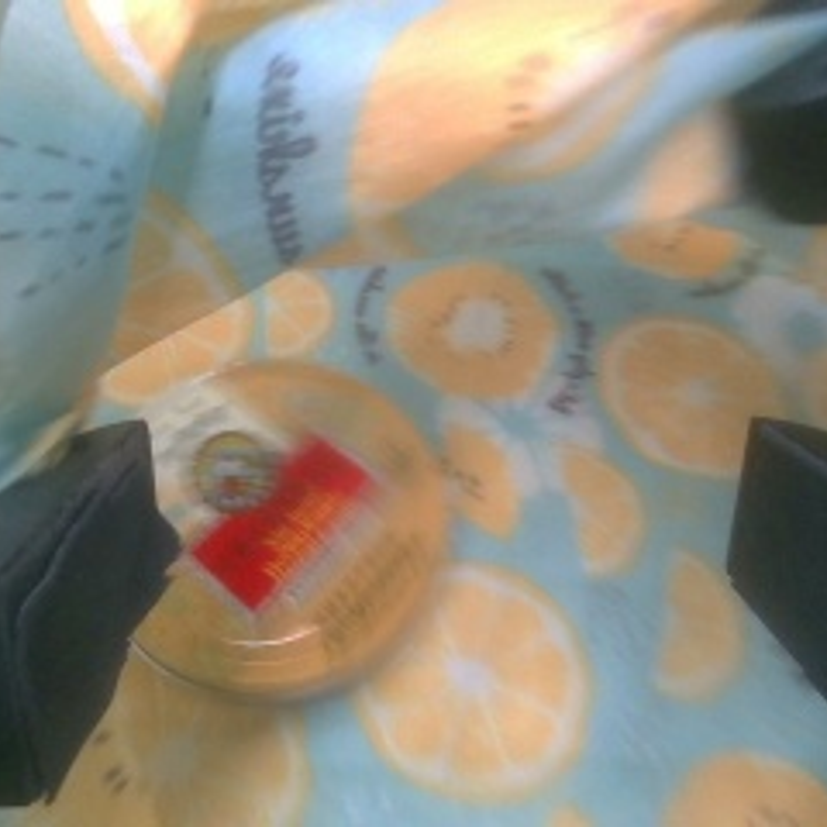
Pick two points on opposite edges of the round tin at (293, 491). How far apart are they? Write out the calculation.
Actual size ≈ 7.9 cm
Opposite edges: (287, 698), (298, 367)
Size in the image = sqrt((298 - 287)^2 + (698 - 367)^2) = 331 px
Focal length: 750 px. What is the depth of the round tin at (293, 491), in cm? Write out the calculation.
Distance = focal length * actual size / size in the image = 750 * 7.9 / 331 = 17.9 cm
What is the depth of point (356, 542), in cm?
16.7
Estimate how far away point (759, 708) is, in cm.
15.9
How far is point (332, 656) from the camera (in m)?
0.15
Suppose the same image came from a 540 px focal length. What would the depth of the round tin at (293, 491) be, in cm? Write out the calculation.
Distance = focal length * actual size / size in the image = 540 * 7.9 / 331 = 12.9 cm
